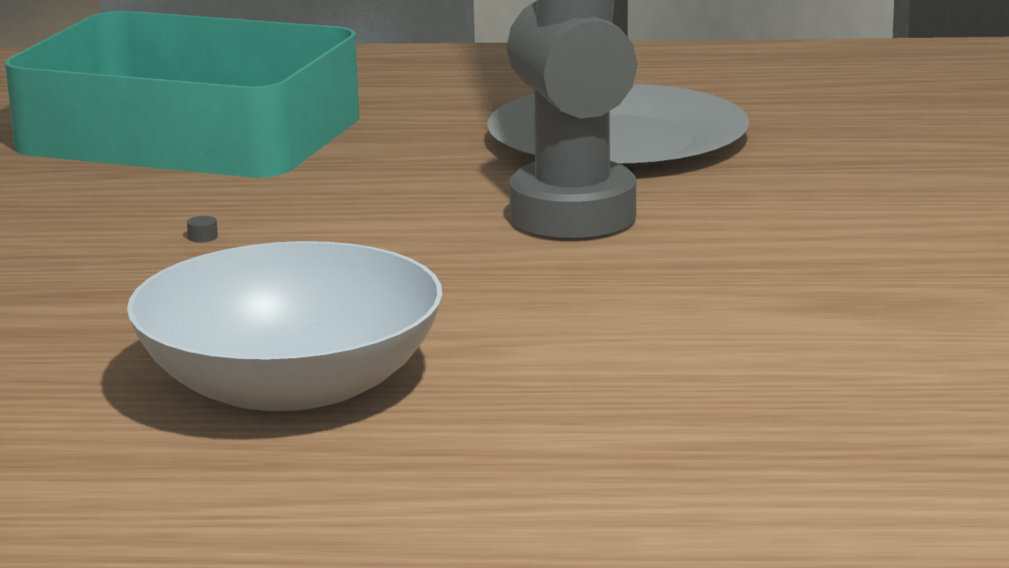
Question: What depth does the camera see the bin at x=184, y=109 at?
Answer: About 1.79 m

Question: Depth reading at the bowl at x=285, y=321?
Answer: About 1.48 m

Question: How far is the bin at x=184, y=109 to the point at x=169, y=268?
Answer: About 0.36 m

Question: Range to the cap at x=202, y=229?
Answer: About 1.66 m

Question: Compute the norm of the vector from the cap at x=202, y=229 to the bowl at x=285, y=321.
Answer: About 0.20 m

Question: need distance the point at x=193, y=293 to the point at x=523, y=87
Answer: About 0.60 m

